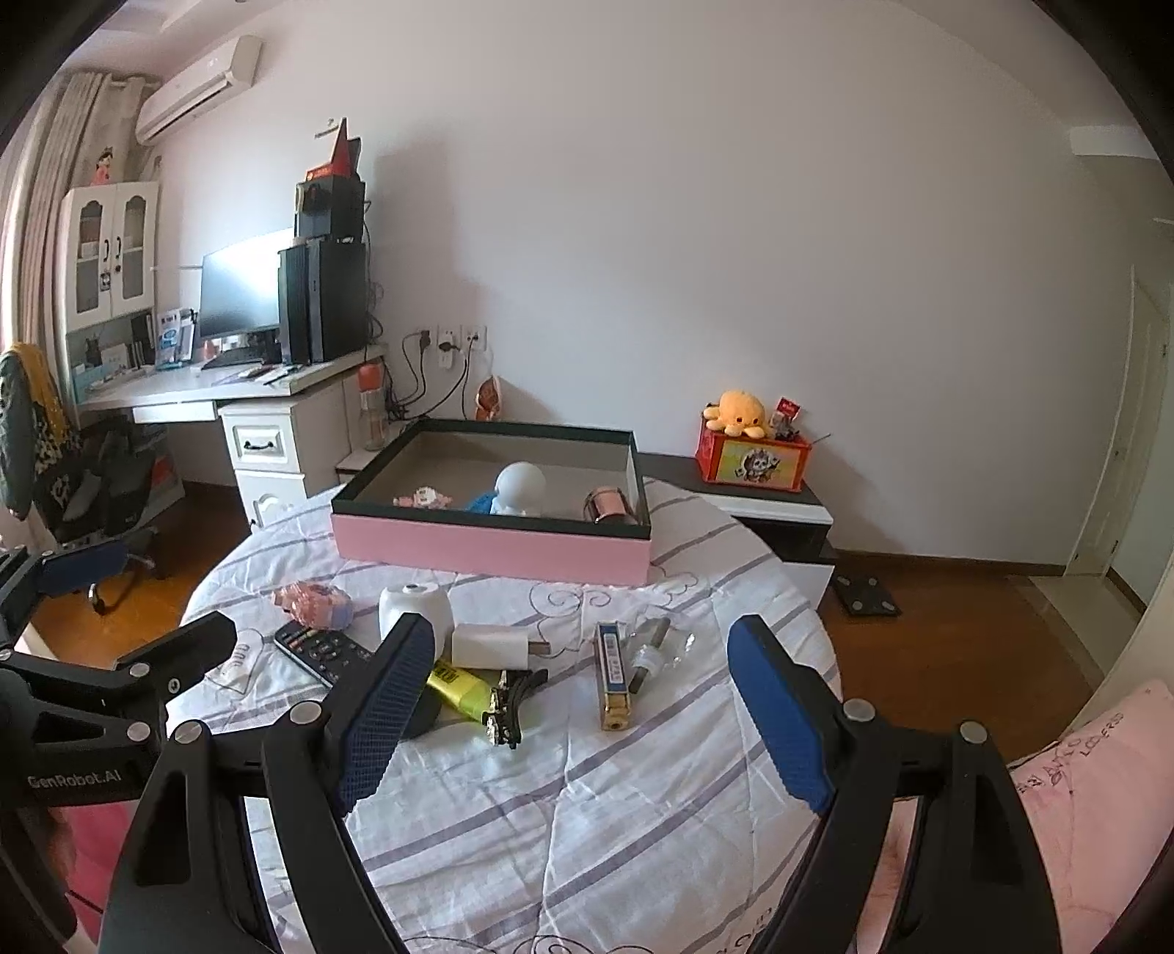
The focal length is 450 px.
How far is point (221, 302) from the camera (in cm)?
117.9
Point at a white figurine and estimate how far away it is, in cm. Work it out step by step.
Position in the image: (519, 485)
Endpoints: (495, 486), (544, 492)
Span in pixels = sqrt((544 - 495)^2 + (492 - 486)^2) = 49 px
True span ≈ 4.4 cm
Depth = focal length * true span / span in pixels = 450 * 4.4 / 49 = 40.4 cm
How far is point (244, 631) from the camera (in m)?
0.271
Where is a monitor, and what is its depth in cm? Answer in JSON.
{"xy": [238, 279], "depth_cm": 114.6}
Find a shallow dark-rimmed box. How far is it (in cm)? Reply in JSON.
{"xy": [458, 459], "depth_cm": 57.2}
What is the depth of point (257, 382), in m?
0.947
